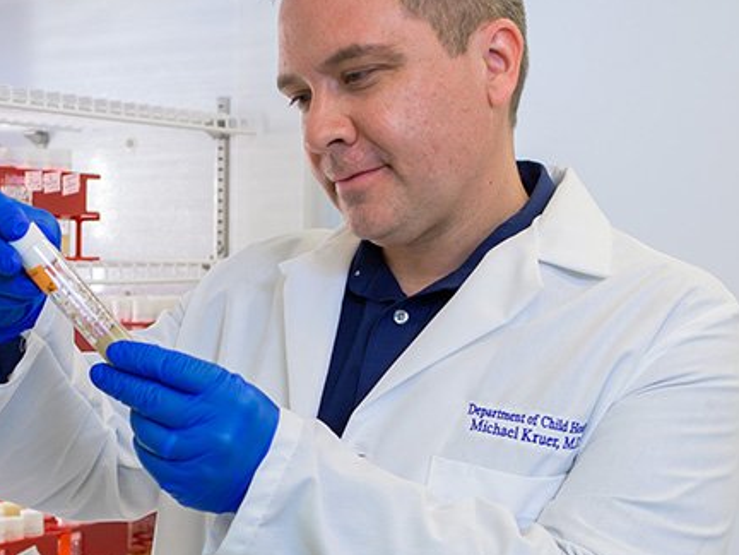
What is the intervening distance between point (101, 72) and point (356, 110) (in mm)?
1294

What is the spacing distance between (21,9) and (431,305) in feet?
4.94

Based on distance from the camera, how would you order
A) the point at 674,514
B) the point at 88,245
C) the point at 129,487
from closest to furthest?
the point at 674,514
the point at 129,487
the point at 88,245

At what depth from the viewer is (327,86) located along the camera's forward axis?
4.93ft

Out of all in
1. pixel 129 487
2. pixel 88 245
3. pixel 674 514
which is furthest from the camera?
pixel 88 245

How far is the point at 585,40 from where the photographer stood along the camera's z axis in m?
2.25

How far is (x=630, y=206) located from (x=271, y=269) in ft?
2.44

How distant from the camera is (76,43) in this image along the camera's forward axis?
267 centimetres

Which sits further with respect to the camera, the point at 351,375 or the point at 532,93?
the point at 532,93

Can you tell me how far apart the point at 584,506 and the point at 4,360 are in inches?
28.5

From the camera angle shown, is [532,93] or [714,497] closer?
[714,497]

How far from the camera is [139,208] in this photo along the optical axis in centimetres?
265

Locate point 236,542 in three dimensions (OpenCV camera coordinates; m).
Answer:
(-0.13, 0.25, 1.22)

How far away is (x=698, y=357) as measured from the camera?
1.46 m

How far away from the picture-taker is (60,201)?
2.31 meters

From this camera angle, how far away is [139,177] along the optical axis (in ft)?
8.73

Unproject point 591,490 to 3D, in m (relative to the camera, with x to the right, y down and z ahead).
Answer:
(0.23, 0.22, 1.37)

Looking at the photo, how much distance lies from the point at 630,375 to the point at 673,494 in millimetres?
143

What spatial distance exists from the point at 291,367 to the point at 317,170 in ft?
0.81

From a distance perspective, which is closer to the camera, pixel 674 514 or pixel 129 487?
pixel 674 514

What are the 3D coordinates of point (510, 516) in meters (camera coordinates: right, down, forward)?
(0.14, 0.24, 1.31)

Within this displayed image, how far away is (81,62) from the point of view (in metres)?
2.66

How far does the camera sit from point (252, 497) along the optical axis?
3.99ft
